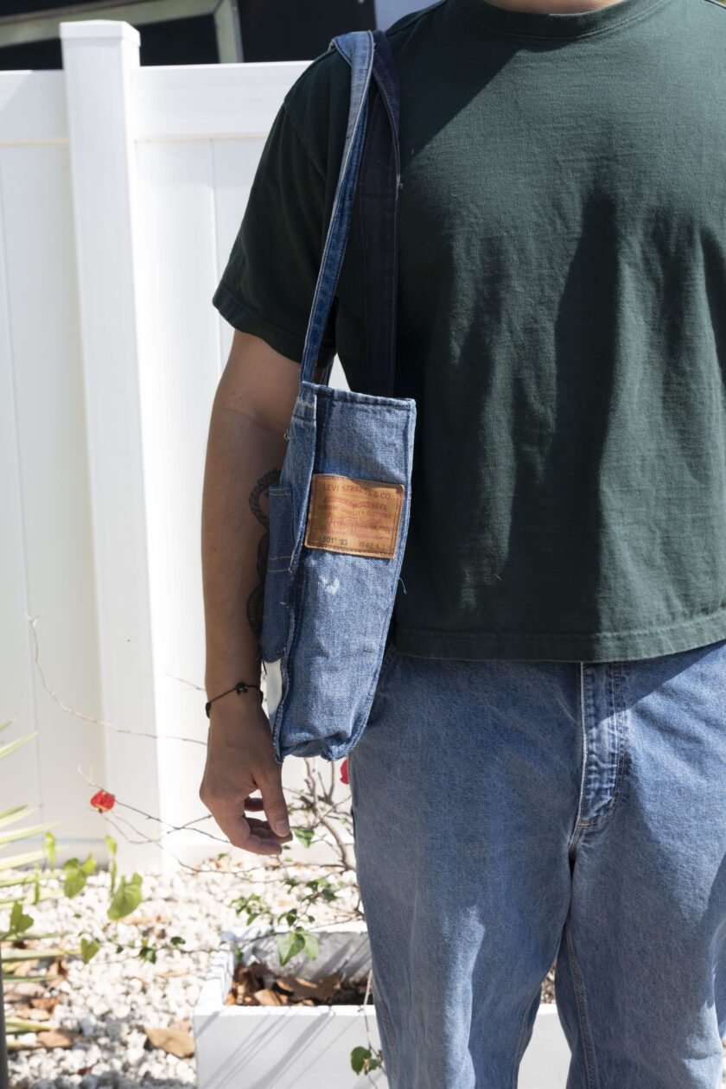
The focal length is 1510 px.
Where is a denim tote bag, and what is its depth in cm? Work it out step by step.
Position in the image: (340, 461)
Edges: (314, 754), (378, 30)
Apparent size = sqrt((378 - 314)^2 + (754 - 30)^2) = 727 px
Real size ≈ 61.0 cm
Distance from the camera = focal length * real size / apparent size = 1510 * 61.0 / 727 = 126.7 cm
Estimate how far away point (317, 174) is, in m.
1.325
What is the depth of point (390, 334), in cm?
128.2
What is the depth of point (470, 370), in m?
1.258
